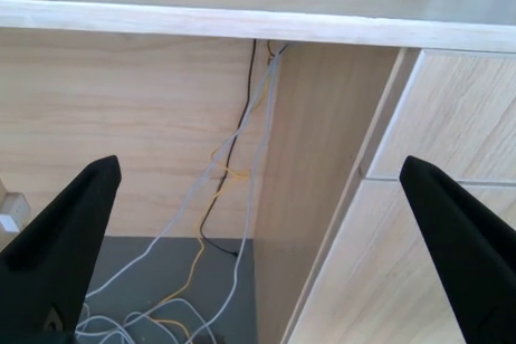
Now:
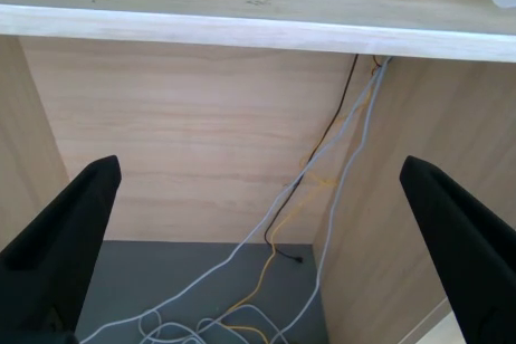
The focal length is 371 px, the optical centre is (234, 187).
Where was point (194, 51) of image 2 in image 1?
[91, 44]
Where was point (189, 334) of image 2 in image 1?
[114, 327]
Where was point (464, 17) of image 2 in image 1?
out of view
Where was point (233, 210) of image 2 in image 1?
[166, 204]
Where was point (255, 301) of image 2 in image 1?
[185, 294]
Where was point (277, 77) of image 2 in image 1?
[178, 69]
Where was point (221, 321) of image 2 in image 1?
[150, 314]
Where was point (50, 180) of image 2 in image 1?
out of view
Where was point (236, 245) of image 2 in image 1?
[175, 239]
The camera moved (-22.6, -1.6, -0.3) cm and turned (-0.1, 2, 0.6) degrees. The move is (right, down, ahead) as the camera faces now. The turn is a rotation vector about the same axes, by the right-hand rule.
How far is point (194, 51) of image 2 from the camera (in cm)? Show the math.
In image 1: (91, 44)
Lens distortion: small
With the camera's turn undone = (91, 44) rotated by (0.1, -2, -0.6) degrees = (74, 43)
Parallax in x = 74 − 194 = -120 px
Pixels from centre = 74 − 234 = -160 px
Depth = (focal length × move right − pixels from centre × move ahead) / parallax = (371 × (-22.6) − (-160) × (-0.3)) / (-120) = (-8384.6 − 48) / (-120) = -8432.6 / (-120) = 70.3 cm
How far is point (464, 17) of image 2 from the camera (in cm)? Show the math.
In image 1: out of view, so can't triangulate
Estimated depth ≈ 25.4 cm
